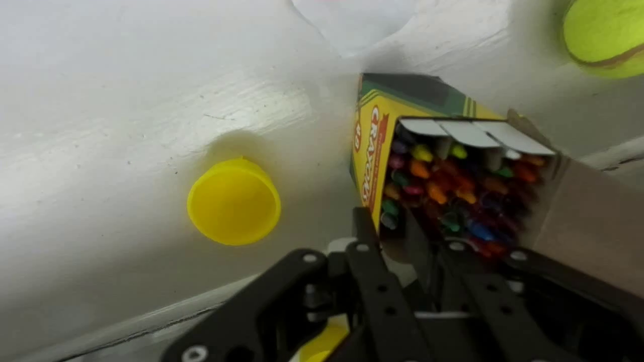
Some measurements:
**Question:** Which is farther from the spot the photo was taken from, the point at <312, 129> or the crayon box at <369, 145>? Use a full sentence.
**Answer:** Measured from the camera, the farther of the point at <312, 129> and the crayon box at <369, 145> is the point at <312, 129>.

**Question:** How much distance separates the camera from the point at <460, 272>? No need to be exact. Use a full sentence.
**Answer:** The camera's distance to the point at <460, 272> comes out to 11 centimetres.

**Question:** How far from the camera would you say the point at <503, 62> is? No need to be exact. Use a full sentence.
**Answer:** Measured from the camera, the point at <503, 62> is 25 centimetres away.

**Question:** Guess how far the point at <159, 201> is from the lens. No need to be exact. Use a full sentence.
**Answer:** The estimated depth of the point at <159, 201> from the camera is 27 centimetres.

